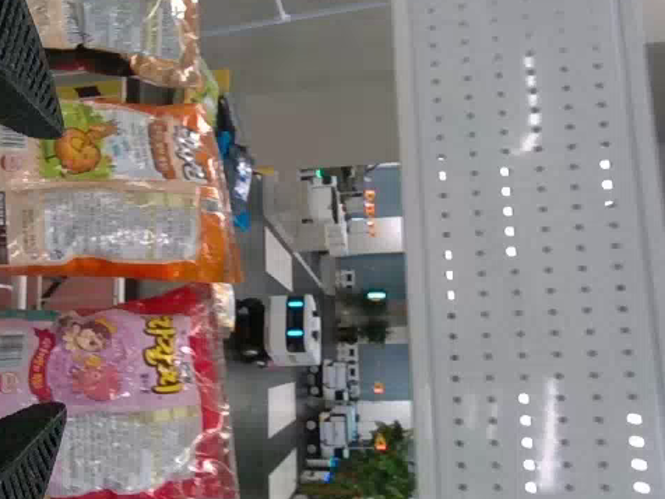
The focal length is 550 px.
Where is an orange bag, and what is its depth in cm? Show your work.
Location: (32, 207)
Endpoints: (63, 102), (83, 275)
Size in pixels = √((83 - 63)² + (275 - 102)²) = 174 px
True size ≈ 13.4 cm
Distance = focal length · true size / size in pixels = 550 · 13.4 / 174 = 42.4 cm
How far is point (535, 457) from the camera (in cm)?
39.7
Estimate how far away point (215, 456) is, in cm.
41.6
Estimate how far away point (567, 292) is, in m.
0.41
